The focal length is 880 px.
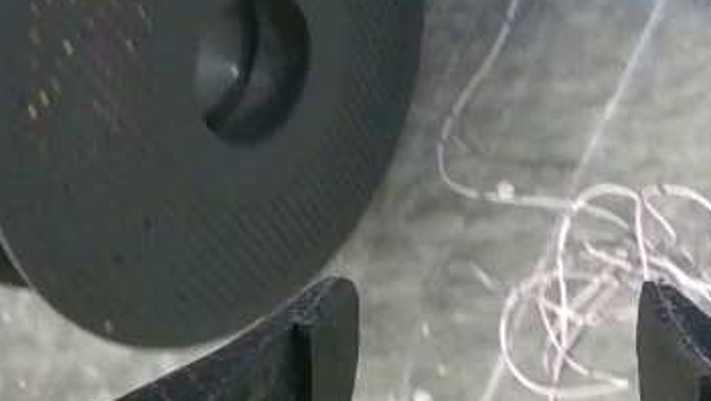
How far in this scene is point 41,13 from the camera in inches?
9.30

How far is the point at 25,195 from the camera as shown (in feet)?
0.814

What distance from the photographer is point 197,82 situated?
0.302 metres

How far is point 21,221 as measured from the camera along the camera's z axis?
0.250 metres

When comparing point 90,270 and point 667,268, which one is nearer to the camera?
point 90,270

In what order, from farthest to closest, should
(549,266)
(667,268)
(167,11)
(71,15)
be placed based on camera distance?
(549,266), (667,268), (167,11), (71,15)

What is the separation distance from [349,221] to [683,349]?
277mm

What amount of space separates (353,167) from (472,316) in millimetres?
79

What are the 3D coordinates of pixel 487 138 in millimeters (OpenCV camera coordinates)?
(57, -26, 370)

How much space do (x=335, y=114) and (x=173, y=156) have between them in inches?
3.20

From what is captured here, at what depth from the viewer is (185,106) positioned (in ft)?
0.934

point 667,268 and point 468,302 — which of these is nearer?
point 667,268

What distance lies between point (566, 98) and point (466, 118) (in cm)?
4.5

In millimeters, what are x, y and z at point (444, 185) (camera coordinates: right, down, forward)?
(39, -7, 379)

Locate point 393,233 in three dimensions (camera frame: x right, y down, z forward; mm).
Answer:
(18, 15, 390)

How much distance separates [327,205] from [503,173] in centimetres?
7.4

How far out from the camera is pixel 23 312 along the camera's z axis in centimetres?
50.4

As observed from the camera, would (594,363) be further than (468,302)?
No

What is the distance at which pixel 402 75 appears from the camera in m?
0.374

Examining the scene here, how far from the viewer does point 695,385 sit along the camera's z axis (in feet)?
0.295

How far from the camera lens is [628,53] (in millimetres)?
341

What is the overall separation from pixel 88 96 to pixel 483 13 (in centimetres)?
18.4

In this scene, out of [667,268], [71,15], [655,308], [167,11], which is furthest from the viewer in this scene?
[667,268]
